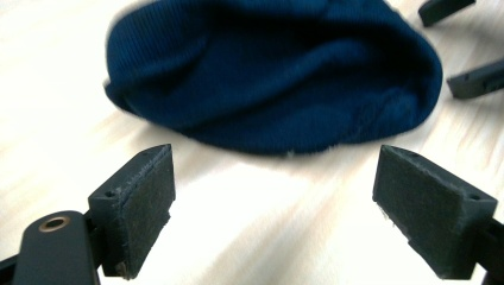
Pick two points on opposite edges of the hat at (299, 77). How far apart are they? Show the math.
Actual span ≈ 20.9 cm
Endpoints: (109, 77), (441, 77)
Apparent span = 441 - 109 = 332 px
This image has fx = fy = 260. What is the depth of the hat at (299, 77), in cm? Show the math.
Distance from the camera = focal length · actual span / apparent span = 260 · 20.9 / 332 = 16.4 cm
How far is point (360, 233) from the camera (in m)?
0.15
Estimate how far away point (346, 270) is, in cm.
13.6
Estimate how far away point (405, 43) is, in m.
0.17
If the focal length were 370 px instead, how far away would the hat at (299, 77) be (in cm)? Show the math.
Distance from the camera = focal length · actual span / apparent span = 370 · 20.9 / 332 = 23.3 cm
